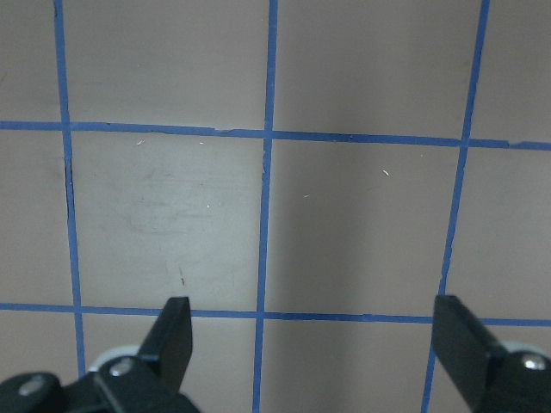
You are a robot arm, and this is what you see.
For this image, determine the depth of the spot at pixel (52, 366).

54.9 centimeters

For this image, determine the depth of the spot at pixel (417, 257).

52.5 centimeters

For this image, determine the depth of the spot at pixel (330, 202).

50.6 centimeters

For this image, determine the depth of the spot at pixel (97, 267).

51.8 centimeters

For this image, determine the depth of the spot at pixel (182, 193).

49.9 centimeters

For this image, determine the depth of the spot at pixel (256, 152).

49.0 centimeters

